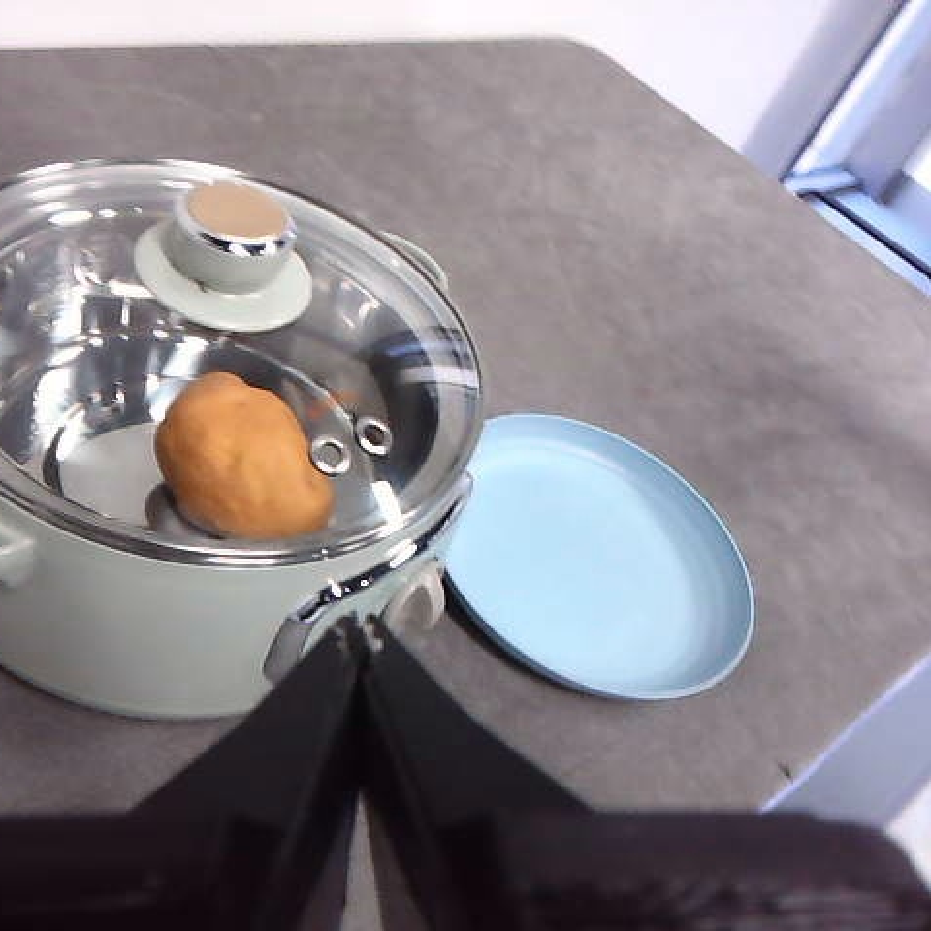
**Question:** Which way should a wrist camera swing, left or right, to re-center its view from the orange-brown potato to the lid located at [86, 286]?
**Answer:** left

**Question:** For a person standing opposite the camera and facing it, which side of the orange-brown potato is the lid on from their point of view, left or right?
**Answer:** right

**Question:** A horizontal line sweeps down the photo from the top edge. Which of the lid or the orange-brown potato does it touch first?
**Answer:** the lid

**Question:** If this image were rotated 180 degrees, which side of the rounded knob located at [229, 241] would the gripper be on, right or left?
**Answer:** left

